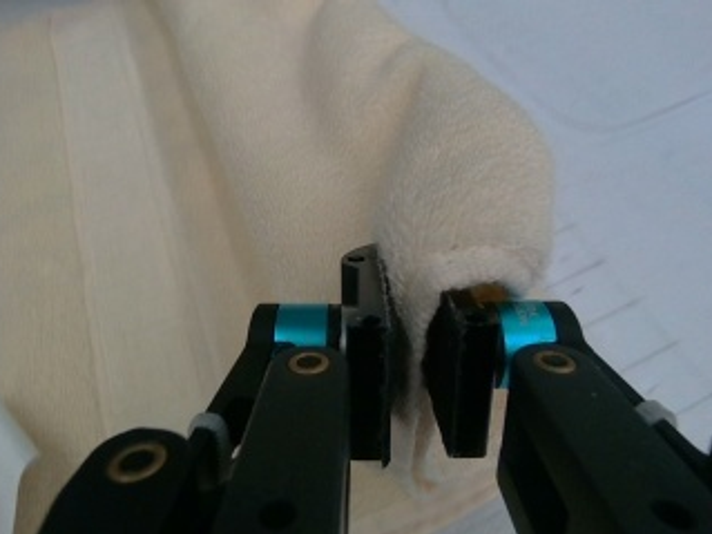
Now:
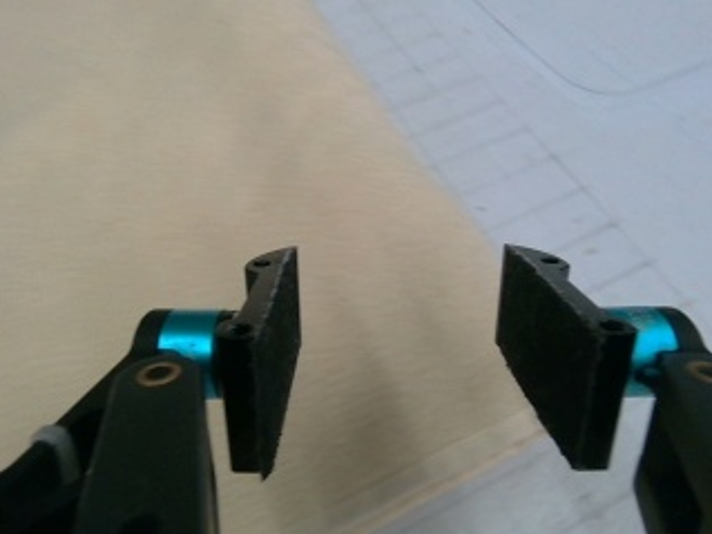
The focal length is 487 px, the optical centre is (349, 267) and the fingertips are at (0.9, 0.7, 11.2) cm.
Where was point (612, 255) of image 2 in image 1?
[598, 294]
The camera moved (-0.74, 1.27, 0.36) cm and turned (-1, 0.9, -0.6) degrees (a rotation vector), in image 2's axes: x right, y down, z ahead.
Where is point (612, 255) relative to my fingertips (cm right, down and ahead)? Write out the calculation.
Match in image 1: (598, 294)
Lens distortion: small
Without the rotation = (598, 294) rotated by (1, -0.9, 0.6) degrees = (588, 288)
Disparity in y = 288 - 255 = 33 px
Pixels from centre = 288 - 267 = 21 px
Depth = (focal length × move down - pixels from centre × move ahead) / disparity = (487 × 1.27 - 21 × 0.36) / 33 = (618.49 - 7.56) / 33 = 610.93 / 33 = 18.5 cm
Right of the camera = (x - centre x) × depth / focal length = (612 - 349) × 18.5 / 487 = 10.0 cm
Down from the camera = (y - centre y) × depth / focal length = (255 - 267) × 18.5 / 487 = -0.5 cm
Offset = (right, down, depth) - fingertips = (10.0, -0.5, 18.5) - (0.9, 0.7, 11.2) = (9.1, -1.2, 7.3) cm
Is that point where the fingertips would close? no
